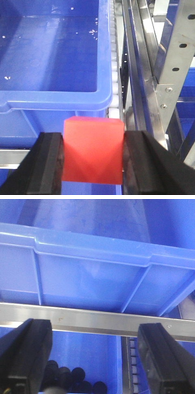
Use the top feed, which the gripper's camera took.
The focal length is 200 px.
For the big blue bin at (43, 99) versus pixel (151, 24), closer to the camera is the big blue bin at (43, 99).
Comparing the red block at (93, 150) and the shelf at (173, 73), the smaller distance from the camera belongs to the red block.
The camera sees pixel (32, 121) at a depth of 29.1 cm.
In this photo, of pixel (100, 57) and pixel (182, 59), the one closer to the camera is pixel (100, 57).
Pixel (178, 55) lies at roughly 34.7 cm from the camera.
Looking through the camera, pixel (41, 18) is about 63.9 cm away.
